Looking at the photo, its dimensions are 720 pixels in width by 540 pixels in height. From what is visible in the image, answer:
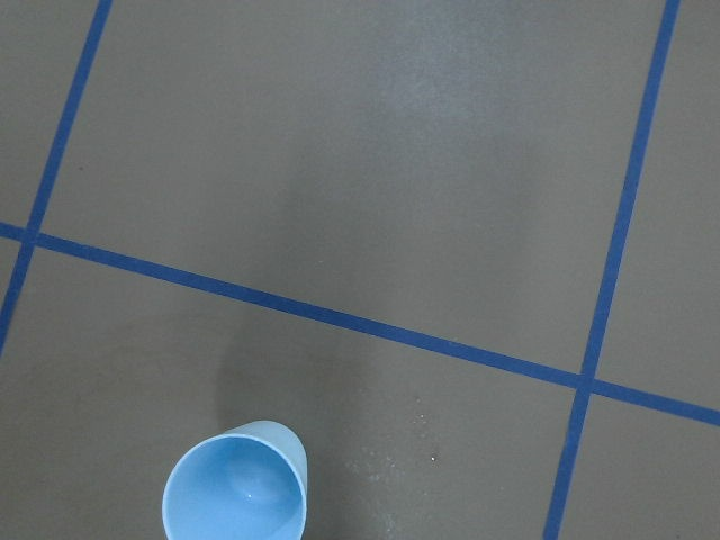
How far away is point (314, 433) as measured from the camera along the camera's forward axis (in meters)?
0.358

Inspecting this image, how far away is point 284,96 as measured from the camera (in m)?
0.374

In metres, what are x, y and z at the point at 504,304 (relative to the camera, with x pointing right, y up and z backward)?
(0.100, -0.025, -0.361)

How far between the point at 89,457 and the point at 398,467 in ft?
0.702

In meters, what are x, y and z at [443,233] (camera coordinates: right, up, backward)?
(0.059, 0.024, -0.365)

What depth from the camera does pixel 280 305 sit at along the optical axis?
1.193 feet

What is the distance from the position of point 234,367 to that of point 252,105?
0.614 feet

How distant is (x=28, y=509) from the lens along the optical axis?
35.7 cm

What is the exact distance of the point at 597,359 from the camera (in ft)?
1.174

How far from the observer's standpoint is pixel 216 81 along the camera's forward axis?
1.231ft

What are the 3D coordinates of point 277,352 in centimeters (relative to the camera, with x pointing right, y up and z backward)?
(-5.8, -5.9, -36.2)

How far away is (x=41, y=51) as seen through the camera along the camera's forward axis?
1.244 feet

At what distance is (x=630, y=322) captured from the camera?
35.9 centimetres

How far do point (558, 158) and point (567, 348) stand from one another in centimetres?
13.4

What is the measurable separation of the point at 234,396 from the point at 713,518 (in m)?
0.337

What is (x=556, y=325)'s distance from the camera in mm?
360

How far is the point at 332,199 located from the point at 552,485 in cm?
24.8

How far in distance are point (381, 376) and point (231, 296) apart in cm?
11.9
